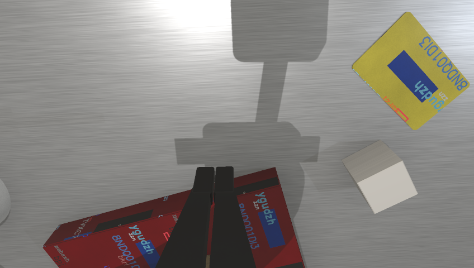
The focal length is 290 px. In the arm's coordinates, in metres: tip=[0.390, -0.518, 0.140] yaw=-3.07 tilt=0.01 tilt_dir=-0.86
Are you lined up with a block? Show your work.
Block: pixel (379, 176)
Where the gripper would land: (221, 114)
Error right in the image ≈ 0.123 m
Error up in the image ≈ -0.040 m
Image right, in the arm's axes = (cos(yaw), sin(yaw)) = (cos(-3.07), sin(-3.07)) = (-0.997, -0.072)
Image up, in the arm's axes = (-sin(yaw), cos(yaw)) = (0.072, -0.997)
Move = error right × image right + error up × image up = 0.123 × (-0.997, -0.072) + (-0.040) × (0.072, -0.997) = (-0.126, 0.031) m
New position = tip + move = (0.390, -0.518) + (-0.126, 0.031) = (0.264, -0.487) m
Distance to move = √((-0.126)² + 0.031²) = 0.130 m
Lined up (within 0.02 m)? 0.130 ≥ 0.02, so no
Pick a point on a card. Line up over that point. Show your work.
Card: pixel (411, 72)
Where the gripper would land: (221, 114)
Error right in the image ≈ 0.151 m
Error up in the image ≈ 0.033 m
Image right, in the arm's axes = (cos(yaw), sin(yaw)) = (cos(-3.07), sin(-3.07)) = (-0.997, -0.072)
Image up, in the arm's axes = (-sin(yaw), cos(yaw)) = (0.072, -0.997)
Move = error right × image right + error up × image up = 0.151 × (-0.997, -0.072) + 0.033 × (0.072, -0.997) = (-0.148, -0.044) m
New position = tip + move = (0.390, -0.518) + (-0.148, -0.044) = (0.242, -0.562) m
Distance to move = √((-0.148)² + (-0.044)²) = 0.154 m
Already lined up (within 0.02 m)? 0.154 ≥ 0.02, so no
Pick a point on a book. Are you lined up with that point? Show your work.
Book: pixel (156, 221)
Where the gripper would land: (221, 114)
Error right in the image ≈ -0.060 m
Error up in the image ≈ -0.089 m
Image right, in the arm's axes = (cos(yaw), sin(yaw)) = (cos(-3.07), sin(-3.07)) = (-0.997, -0.072)
Image up, in the arm's axes = (-sin(yaw), cos(yaw)) = (0.072, -0.997)
Move = error right × image right + error up × image up = -0.060 × (-0.997, -0.072) + (-0.089) × (0.072, -0.997) = (0.053, 0.093) m
New position = tip + move = (0.390, -0.518) + (0.053, 0.093) = (0.443, -0.425) m
Distance to move = √(0.053² + 0.093²) = 0.107 m
Lined up (within 0.02 m)? 0.107 ≥ 0.02, so no
